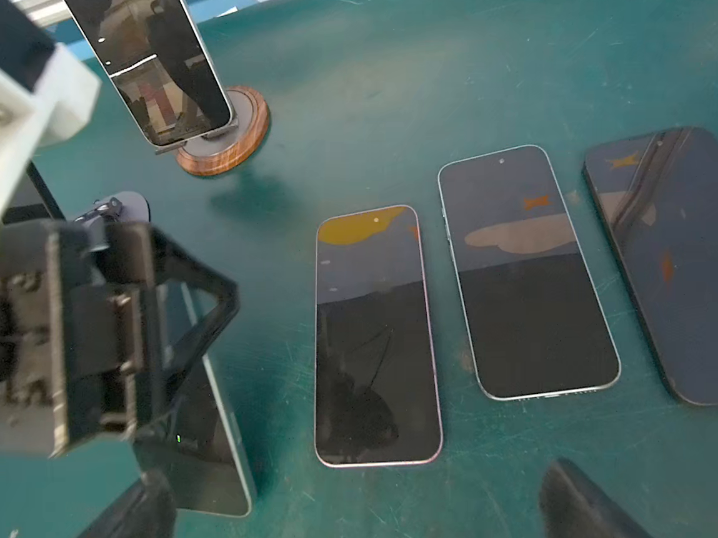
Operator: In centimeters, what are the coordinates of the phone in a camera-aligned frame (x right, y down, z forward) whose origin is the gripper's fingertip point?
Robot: (-7.0, 4.9, 12.0)
